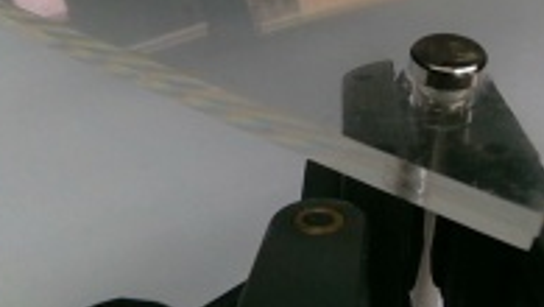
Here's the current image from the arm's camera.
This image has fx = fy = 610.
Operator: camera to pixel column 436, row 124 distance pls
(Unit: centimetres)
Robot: 8 centimetres
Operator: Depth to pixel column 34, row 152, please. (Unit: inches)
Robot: 7 inches
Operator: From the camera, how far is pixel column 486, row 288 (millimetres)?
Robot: 80 millimetres
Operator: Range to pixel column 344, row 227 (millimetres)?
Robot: 74 millimetres
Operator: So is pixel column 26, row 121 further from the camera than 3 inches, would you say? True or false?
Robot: true
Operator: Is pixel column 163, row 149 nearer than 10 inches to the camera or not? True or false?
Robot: true
